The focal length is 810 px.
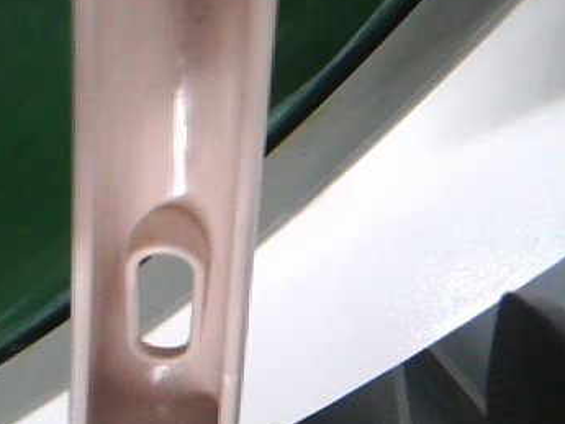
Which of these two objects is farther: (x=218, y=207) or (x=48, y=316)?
(x=48, y=316)

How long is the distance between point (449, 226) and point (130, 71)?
9.2cm

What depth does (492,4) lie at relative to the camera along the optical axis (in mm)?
154

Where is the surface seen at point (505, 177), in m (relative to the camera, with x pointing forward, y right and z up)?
(0.178, 0.048, 0.008)

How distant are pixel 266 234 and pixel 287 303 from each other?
24 millimetres

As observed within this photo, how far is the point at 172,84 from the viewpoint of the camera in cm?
13.3

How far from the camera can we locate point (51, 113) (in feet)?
0.73

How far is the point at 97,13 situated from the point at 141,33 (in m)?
0.01

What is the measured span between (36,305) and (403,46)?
0.522 ft

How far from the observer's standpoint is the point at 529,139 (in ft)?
0.56

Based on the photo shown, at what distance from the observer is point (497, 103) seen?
0.17 meters

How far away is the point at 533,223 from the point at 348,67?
59 mm

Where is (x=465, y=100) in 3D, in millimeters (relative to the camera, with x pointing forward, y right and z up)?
(164, 37, 22)

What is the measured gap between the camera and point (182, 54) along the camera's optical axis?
130 millimetres

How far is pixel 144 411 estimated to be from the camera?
0.16 meters

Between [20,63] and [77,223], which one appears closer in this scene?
[77,223]

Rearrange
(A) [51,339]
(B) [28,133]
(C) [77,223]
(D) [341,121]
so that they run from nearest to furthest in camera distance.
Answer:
1. (C) [77,223]
2. (D) [341,121]
3. (B) [28,133]
4. (A) [51,339]

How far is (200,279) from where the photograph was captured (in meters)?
0.14

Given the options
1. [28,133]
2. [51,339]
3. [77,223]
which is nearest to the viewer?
[77,223]

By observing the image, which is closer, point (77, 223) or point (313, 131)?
point (77, 223)

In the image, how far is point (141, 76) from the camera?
12.9cm

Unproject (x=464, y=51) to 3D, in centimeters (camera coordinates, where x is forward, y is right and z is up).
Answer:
(15.8, 3.5, 3.1)

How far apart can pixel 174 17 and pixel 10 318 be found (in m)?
0.18
